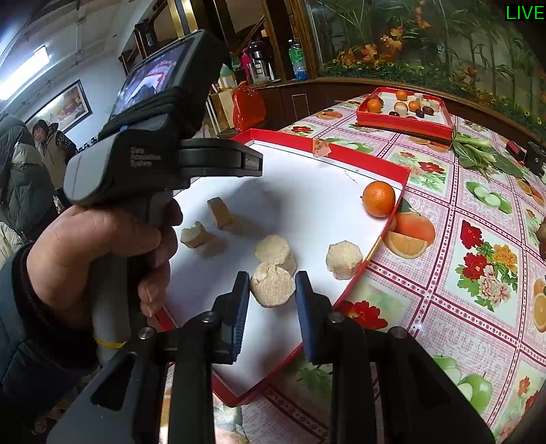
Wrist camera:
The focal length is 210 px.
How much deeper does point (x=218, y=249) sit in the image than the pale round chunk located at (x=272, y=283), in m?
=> 0.076
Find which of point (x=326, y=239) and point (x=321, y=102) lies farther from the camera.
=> point (x=321, y=102)
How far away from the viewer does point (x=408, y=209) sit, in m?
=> 0.188
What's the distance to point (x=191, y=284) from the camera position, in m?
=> 0.170
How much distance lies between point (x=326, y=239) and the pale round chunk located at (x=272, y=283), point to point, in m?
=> 0.081
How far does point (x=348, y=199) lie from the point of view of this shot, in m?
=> 0.210
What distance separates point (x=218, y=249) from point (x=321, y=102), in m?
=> 1.401
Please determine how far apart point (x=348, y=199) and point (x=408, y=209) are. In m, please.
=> 0.068
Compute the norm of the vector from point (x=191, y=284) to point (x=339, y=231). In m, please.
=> 0.139
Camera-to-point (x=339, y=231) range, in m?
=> 0.183
